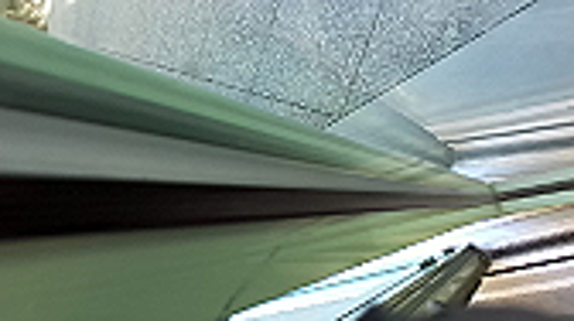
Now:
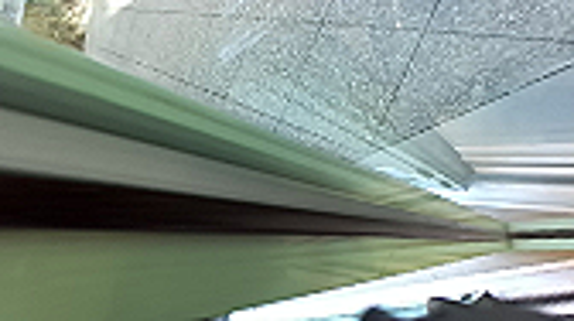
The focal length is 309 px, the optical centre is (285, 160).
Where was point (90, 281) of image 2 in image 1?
out of view
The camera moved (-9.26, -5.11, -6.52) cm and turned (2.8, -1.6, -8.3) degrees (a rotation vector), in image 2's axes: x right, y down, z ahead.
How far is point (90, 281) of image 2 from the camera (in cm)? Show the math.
Match in image 1: out of view, so can't triangulate
Depth ≈ 11.9 cm
